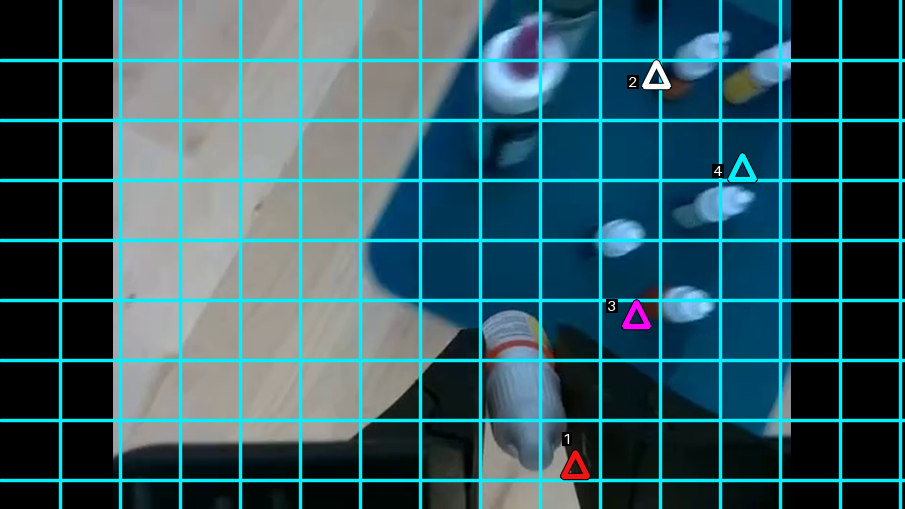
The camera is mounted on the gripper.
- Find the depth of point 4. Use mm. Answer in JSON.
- {"value_mm": 265}
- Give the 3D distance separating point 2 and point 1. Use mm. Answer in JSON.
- {"value_mm": 258}
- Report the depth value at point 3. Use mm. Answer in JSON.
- {"value_mm": 255}
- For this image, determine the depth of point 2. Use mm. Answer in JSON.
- {"value_mm": 269}
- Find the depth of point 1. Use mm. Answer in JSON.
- {"value_mm": 82}
